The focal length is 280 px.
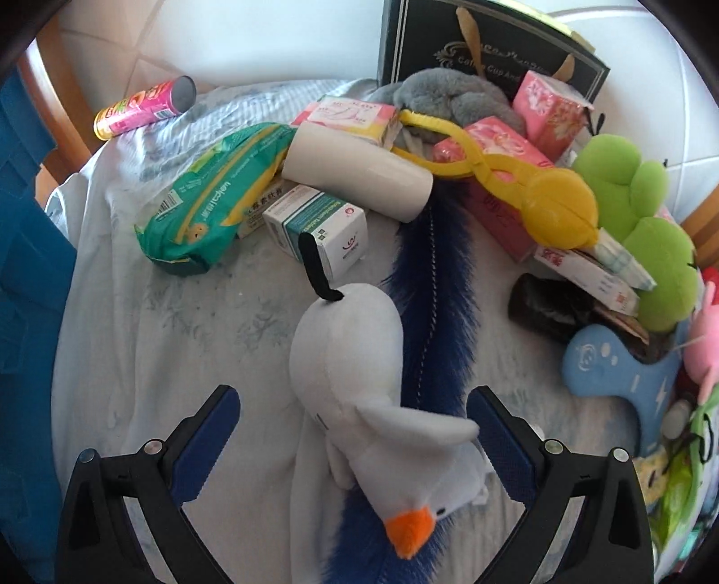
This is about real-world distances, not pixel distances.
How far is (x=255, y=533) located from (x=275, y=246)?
0.654 feet

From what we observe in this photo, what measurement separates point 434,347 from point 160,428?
0.622ft

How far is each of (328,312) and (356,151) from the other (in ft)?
0.361

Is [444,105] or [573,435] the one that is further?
[444,105]

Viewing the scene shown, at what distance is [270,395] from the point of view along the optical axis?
15.7cm

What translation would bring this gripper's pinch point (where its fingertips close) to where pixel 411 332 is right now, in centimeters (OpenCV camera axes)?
(3.5, -1.9, 3.7)

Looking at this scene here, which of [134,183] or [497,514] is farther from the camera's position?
[134,183]

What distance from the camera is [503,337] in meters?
0.178

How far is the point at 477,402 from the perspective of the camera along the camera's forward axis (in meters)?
0.099

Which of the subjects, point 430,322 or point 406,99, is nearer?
point 430,322

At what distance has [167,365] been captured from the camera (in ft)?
0.500

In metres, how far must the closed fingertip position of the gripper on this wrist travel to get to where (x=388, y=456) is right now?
0.044

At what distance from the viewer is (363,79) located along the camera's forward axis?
31.3cm

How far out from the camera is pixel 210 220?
152 millimetres

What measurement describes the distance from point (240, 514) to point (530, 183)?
277 millimetres

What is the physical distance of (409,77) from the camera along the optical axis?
225mm

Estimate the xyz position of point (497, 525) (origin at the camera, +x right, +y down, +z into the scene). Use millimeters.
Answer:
(99, 151, 127)

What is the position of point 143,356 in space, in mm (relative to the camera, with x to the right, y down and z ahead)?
(-147, 35, 150)

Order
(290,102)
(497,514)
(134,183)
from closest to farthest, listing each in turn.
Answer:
(497,514)
(134,183)
(290,102)

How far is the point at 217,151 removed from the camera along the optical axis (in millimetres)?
194

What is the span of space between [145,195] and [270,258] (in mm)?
188

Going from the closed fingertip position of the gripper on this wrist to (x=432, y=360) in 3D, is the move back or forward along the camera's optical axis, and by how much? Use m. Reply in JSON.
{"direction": "forward", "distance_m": 0.032}

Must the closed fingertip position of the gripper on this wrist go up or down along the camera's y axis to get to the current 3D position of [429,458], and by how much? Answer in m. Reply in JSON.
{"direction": "down", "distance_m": 0.022}

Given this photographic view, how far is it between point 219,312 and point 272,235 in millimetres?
64

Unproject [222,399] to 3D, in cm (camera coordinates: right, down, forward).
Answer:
(-4.9, 3.4, 9.1)

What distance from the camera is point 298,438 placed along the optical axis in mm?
147

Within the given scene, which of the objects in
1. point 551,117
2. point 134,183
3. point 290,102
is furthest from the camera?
point 290,102
